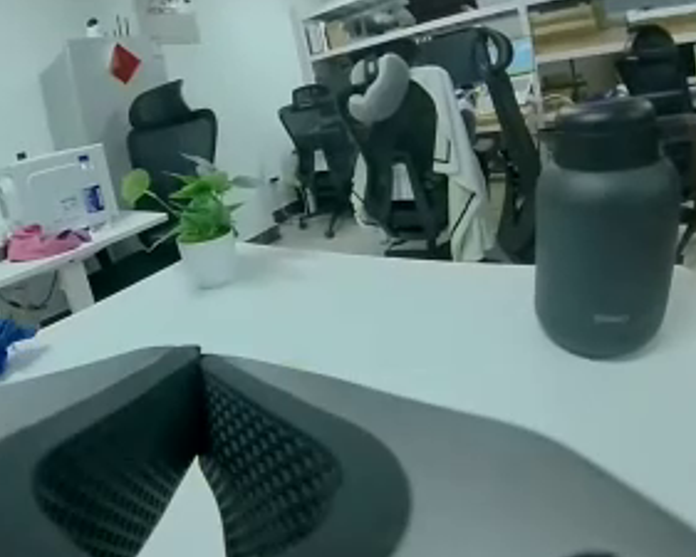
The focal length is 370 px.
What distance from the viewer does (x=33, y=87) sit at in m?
1.314

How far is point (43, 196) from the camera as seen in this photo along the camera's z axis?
79.5cm

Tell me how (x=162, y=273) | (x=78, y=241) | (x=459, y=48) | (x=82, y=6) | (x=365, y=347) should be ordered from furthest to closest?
(x=459, y=48) → (x=82, y=6) → (x=78, y=241) → (x=162, y=273) → (x=365, y=347)

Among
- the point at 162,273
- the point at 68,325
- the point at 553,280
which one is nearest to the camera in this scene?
the point at 553,280

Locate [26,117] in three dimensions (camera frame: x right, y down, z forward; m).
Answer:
(-1.651, -0.772, 1.333)

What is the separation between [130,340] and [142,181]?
238 millimetres

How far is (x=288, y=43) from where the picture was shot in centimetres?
293.1

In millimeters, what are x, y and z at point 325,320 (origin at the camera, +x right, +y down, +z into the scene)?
(-27, 54, 497)

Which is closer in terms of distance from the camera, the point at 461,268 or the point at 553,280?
the point at 553,280

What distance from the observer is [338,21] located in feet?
10.382

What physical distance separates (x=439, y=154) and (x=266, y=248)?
0.985 metres

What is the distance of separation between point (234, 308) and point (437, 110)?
120.2 cm

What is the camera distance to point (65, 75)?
1.149 m

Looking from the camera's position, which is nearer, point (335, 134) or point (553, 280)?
point (553, 280)

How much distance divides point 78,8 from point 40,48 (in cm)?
36.4

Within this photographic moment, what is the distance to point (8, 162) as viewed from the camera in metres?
1.322

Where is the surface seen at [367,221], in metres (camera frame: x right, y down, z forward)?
(0.103, -0.274, 1.895)

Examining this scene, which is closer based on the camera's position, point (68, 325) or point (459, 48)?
point (68, 325)

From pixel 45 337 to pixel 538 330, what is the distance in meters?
0.651

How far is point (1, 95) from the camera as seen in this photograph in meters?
1.187

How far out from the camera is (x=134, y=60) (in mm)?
1334

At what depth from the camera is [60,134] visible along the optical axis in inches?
54.46

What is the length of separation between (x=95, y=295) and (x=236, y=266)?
2.782 feet
